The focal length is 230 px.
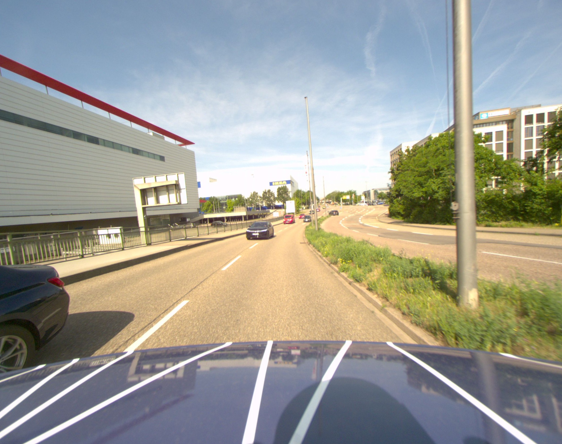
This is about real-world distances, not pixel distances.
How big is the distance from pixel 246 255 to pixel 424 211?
98.4ft

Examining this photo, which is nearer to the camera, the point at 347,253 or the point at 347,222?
the point at 347,253

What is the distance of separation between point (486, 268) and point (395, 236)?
38.8ft

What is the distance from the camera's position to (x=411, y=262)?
749 cm

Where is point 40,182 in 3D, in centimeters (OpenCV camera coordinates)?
(-4083, -671, 3764)

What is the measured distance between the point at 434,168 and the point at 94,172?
2366 inches

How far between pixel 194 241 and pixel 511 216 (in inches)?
996

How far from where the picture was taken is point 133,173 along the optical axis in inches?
2245

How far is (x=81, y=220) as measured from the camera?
44.5 m

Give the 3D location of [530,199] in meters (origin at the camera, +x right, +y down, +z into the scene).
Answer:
(18.11, -1.60, 17.88)

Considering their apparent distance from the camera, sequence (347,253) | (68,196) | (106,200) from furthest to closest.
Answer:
1. (106,200)
2. (68,196)
3. (347,253)

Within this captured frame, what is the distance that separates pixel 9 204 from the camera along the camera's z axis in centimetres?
3340

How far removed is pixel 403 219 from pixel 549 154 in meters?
19.3

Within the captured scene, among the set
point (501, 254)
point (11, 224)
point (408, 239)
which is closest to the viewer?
point (501, 254)

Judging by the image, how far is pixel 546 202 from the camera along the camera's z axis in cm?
1894

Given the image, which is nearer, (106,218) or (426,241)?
(426,241)

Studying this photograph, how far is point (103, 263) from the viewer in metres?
8.67

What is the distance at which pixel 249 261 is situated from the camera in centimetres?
974

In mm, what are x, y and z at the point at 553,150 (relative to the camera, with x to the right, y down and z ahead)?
(34170, -8961, 31041)

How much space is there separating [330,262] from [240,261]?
12.8ft

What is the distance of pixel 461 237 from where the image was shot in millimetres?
3165

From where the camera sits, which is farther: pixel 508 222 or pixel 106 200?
pixel 106 200

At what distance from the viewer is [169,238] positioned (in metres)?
16.9
